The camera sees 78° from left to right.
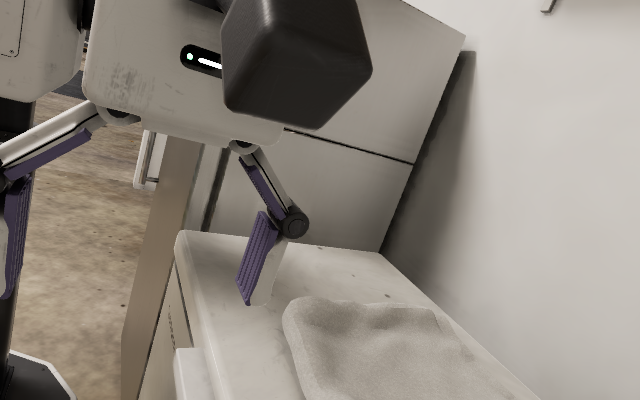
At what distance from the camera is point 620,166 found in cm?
73.3

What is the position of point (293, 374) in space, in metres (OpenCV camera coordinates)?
(-0.034, 0.222, 0.502)

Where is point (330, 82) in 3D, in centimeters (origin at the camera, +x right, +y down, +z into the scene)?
(0.2, -2.2, 7.6)

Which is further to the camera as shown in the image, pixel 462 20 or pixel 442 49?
pixel 462 20

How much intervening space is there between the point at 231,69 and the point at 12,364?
53.25 inches

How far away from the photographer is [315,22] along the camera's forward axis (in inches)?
2.80

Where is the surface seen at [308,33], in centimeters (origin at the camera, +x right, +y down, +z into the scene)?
(-0.2, -2.9, 6.9)

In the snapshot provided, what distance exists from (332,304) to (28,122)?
0.691 metres

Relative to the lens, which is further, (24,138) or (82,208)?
(82,208)

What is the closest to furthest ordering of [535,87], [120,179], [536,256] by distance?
[536,256]
[535,87]
[120,179]

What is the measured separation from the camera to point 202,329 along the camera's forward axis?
1.773 ft

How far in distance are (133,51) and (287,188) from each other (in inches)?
34.58

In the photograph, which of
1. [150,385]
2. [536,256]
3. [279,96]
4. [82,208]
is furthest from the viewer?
[82,208]

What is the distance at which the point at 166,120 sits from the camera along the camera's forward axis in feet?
0.462

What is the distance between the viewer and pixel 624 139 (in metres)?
0.735

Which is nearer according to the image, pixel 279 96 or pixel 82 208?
pixel 279 96

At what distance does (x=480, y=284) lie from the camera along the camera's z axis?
3.103 ft

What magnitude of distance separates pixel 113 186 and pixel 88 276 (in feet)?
4.268

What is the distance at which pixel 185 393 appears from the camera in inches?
17.50

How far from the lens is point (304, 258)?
0.847 metres

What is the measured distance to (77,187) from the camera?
110.75 inches

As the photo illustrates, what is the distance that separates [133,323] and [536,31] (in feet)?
4.757

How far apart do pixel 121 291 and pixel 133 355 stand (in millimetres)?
781
